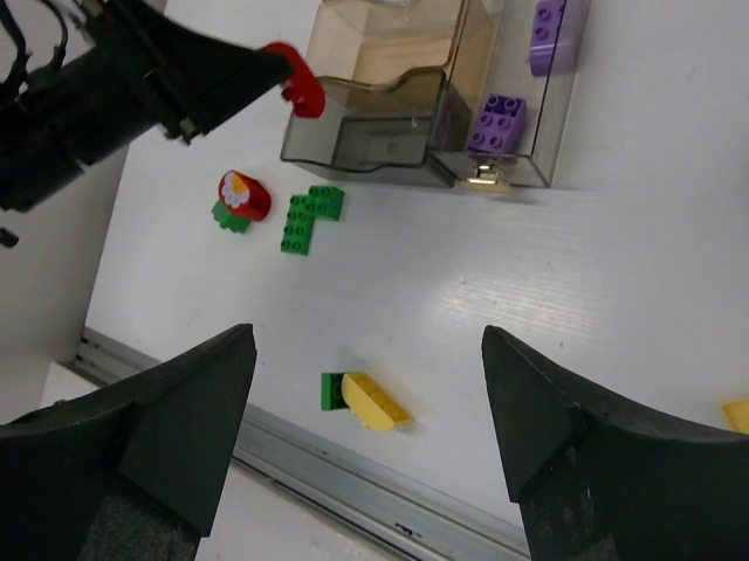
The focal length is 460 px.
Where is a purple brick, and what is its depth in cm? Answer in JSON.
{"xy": [497, 131], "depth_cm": 36.5}
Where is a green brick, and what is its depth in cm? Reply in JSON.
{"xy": [331, 394], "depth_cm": 39.4}
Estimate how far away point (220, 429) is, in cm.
11.9
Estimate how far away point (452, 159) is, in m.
0.350
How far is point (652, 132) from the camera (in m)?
0.325
